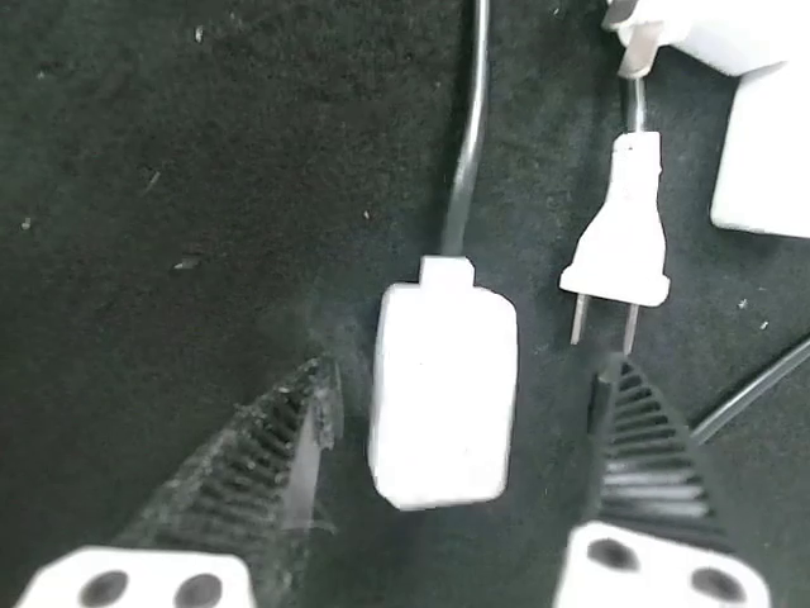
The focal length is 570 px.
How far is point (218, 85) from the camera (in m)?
0.124
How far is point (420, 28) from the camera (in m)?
0.131
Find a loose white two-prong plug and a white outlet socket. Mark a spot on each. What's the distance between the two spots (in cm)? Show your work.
Loose white two-prong plug: pixel (619, 247), depth ≈ 13.6 cm
White outlet socket: pixel (444, 394), depth ≈ 12.2 cm
Gap in the image plane ≈ 5.3 cm
Depth gap = 13.6 - 12.2 = 1.4 cm
Distance = √(gap in the image plane² + depth gap²) = √(5.3² + 1.4²) = 5.5 cm
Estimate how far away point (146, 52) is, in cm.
12.0
